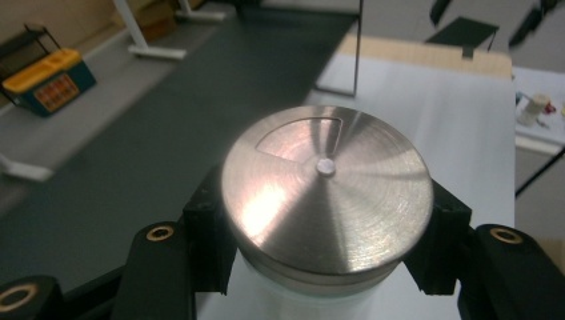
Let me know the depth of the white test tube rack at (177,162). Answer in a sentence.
I'd need a view that shows the white test tube rack, and this one doesn't.
Work out how far point (145,184) is from the camera's viewpoint. Tell me briefly.
The depth is 23.7 cm.
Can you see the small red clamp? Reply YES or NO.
NO
What's the distance from my viewpoint to the lid at (327,196)? Tell me briefly.
Looks like 7.3 cm.
Please compare point (345,92) and point (67,18) and say which is nearer to the camera. Tell me briefly.
Point (345,92) is closer.
